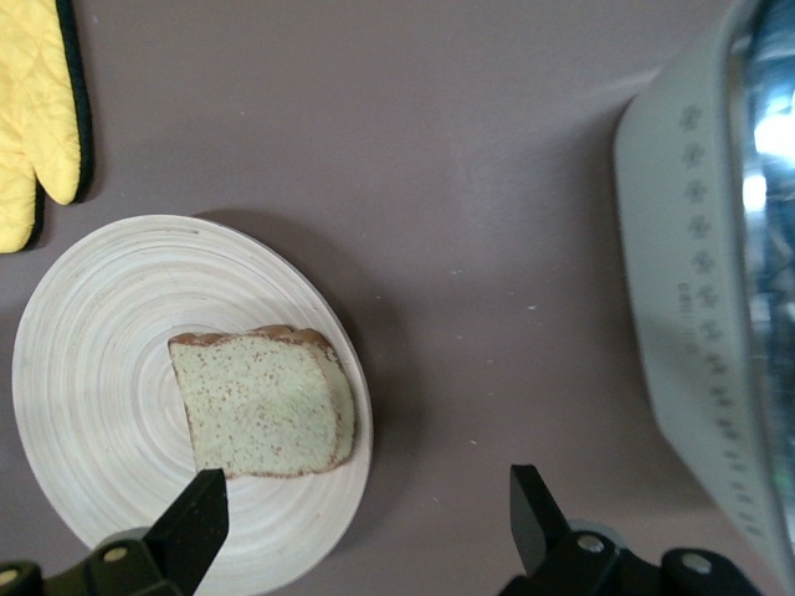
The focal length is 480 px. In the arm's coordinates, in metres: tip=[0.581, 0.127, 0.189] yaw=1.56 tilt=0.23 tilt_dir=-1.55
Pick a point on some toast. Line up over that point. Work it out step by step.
Toast: at (261, 399)
Spot straight below the gripper: (445, 348)
Error right in the image ~ -0.131 m
Error up in the image ~ -0.034 m
Image right, in the arm's axes = (cos(yaw), sin(yaw)) = (cos(1.56), sin(1.56)) = (0.011, 1.000)
Image up, in the arm's axes = (-sin(yaw), cos(yaw)) = (-1.000, 0.011)
Move = error right * image right + error up * image up = -0.131 * (0.011, 1.000) + (-0.034) * (-1.000, 0.011) = (0.033, -0.131) m
New position = tip + move = (0.581, 0.127) + (0.033, -0.131) = (0.614, -0.004) m
Length of the move = sqrt(0.033**2 + (-0.131)**2) = 0.135 m
Already lined up (within 0.02 m)? 0.135 >= 0.02, so no
